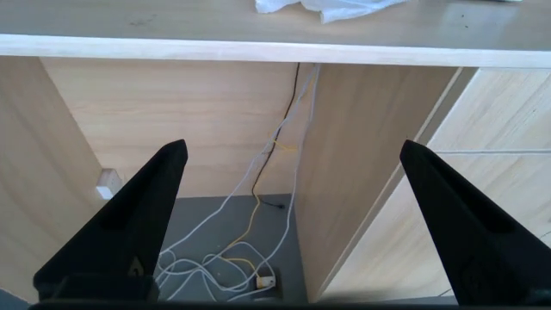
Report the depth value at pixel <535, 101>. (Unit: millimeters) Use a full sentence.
In camera coordinates, pixel <535, 101> has a depth of 336 millimeters.
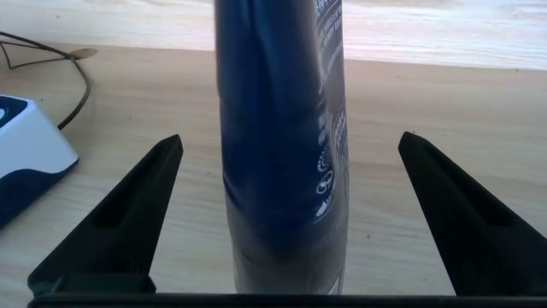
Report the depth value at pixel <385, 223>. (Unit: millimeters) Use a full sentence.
In camera coordinates, pixel <385, 223> has a depth of 248 millimeters.
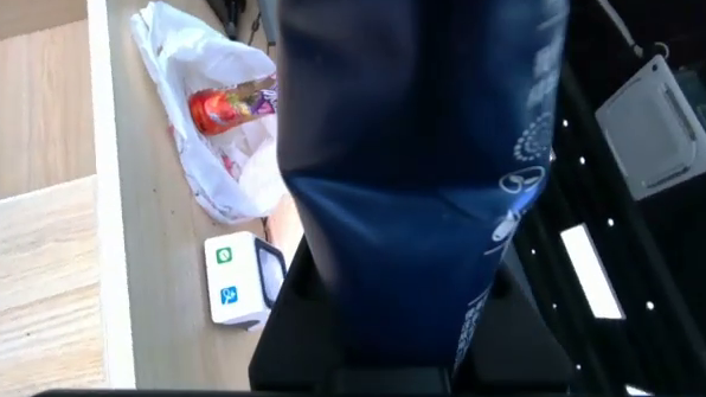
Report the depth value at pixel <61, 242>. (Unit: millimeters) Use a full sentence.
In camera coordinates, pixel <61, 242> has a depth of 303 millimeters.
